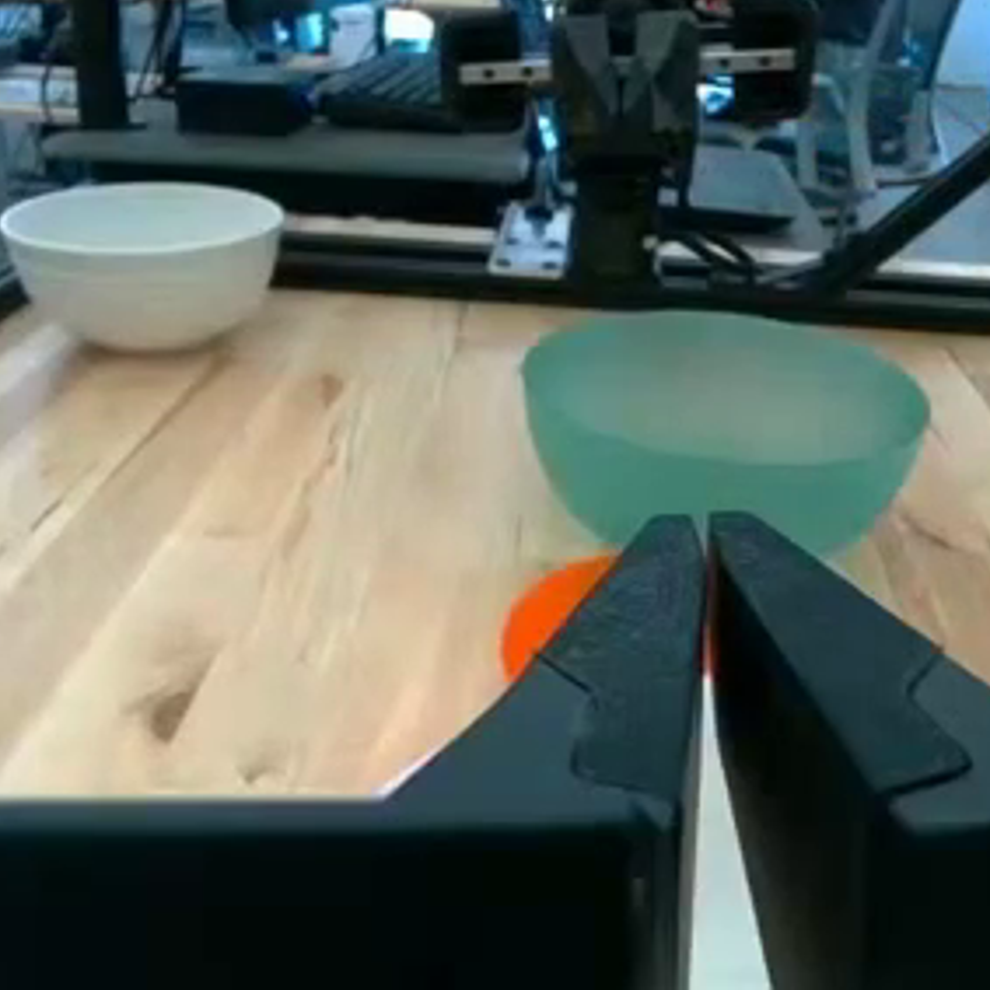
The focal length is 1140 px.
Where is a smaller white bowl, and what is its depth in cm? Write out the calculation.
Location: (141, 257)
Edges: (15, 265), (274, 265)
Size in pixels = 274 − 15 = 259 px
Real size ≈ 13.2 cm
Depth = focal length × real size ÷ size in pixels = 1140 × 13.2 ÷ 259 = 58.1 cm
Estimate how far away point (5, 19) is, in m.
3.914
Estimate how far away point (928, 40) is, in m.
3.908
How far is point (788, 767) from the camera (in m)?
0.076
